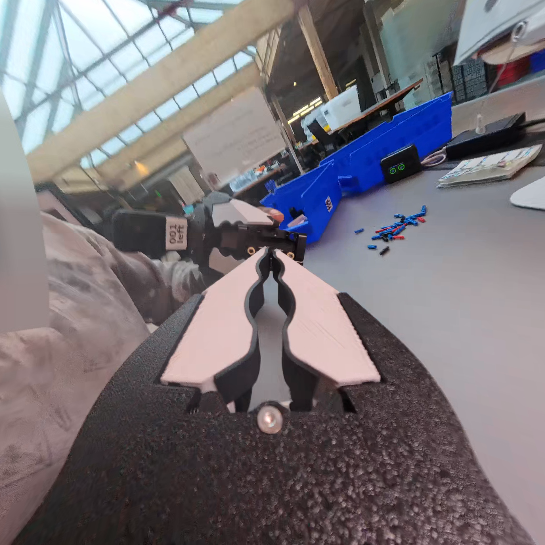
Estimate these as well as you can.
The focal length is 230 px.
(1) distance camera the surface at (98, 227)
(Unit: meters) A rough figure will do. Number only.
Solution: 4.8
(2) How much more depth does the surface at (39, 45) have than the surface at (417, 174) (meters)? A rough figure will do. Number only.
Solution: 3.7
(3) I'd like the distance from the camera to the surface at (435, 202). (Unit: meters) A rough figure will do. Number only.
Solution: 0.4
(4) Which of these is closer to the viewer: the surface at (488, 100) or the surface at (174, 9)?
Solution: surface at (488, 100)
